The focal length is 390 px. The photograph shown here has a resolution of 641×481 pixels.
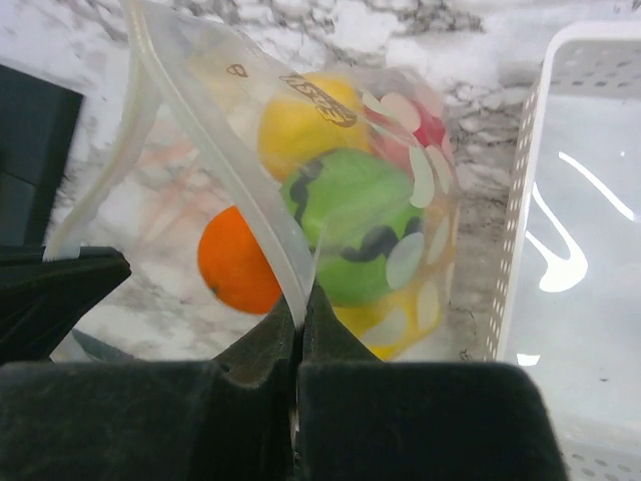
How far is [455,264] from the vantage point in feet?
1.06

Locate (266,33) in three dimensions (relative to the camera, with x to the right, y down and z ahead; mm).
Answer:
(-50, -187, 347)

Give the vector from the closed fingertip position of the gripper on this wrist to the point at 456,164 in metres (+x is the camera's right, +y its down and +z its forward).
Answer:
(0.113, -0.083, 0.168)

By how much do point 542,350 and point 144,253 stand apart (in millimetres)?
367

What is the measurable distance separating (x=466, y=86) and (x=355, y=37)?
4.01 inches

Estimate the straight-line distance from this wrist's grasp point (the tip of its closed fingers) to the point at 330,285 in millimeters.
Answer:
24

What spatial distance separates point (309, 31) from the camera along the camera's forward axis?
33.8 cm

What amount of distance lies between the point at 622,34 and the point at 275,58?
0.821 ft

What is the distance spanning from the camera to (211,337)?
0.38 metres

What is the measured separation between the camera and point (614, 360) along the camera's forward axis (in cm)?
29.7

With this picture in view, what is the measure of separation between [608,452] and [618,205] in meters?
0.19

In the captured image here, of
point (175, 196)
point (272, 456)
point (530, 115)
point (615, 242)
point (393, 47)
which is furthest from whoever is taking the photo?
point (175, 196)

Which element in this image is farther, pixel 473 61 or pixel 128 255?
pixel 128 255

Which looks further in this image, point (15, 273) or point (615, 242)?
point (615, 242)

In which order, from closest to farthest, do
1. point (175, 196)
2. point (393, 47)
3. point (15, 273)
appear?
point (15, 273) → point (393, 47) → point (175, 196)

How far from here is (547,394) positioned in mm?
309

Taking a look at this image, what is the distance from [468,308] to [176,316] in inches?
10.64

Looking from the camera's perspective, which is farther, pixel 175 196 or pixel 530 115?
pixel 175 196

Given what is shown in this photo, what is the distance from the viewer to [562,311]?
303mm

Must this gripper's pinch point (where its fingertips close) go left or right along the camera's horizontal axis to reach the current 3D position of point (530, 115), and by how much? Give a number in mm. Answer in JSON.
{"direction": "right", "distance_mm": 142}

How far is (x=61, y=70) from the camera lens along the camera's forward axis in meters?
0.40

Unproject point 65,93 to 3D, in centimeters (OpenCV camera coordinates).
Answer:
(-24.8, -14.4, 37.2)

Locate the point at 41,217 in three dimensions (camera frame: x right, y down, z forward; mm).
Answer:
(-292, -26, 402)

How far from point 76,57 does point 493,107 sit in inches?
15.81

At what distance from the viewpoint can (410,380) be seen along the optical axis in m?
0.03

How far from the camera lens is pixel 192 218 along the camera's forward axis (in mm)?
373

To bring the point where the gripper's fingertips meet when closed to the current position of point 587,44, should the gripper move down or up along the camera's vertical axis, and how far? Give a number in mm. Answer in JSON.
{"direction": "up", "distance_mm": 135}
